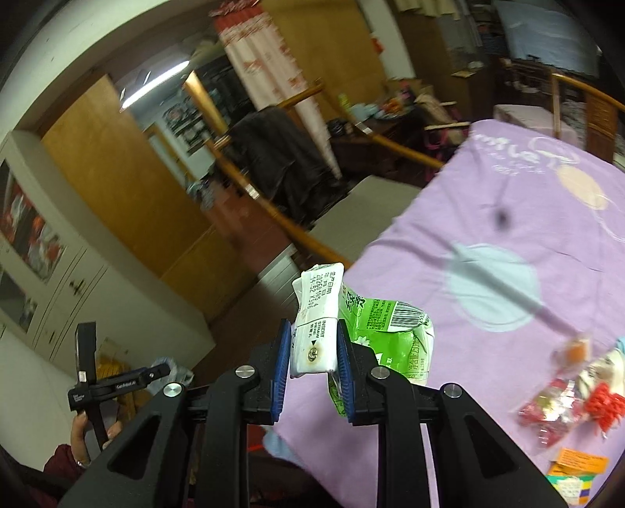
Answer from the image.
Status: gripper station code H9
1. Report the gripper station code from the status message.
H9
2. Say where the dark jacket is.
The dark jacket is hanging on a wooden chair.
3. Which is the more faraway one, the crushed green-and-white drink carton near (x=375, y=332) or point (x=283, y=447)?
point (x=283, y=447)
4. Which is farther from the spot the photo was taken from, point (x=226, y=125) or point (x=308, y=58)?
point (x=226, y=125)
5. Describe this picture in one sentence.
A gripper holds a crumpled green and white package beside a table with a purple cloth, in a cluttered room with wooden chairs, a white cabinet and a wooden door.
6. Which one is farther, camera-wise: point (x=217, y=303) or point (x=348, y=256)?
point (x=217, y=303)
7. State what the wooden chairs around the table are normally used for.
Sitting on
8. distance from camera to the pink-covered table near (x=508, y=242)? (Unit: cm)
about 28.6cm
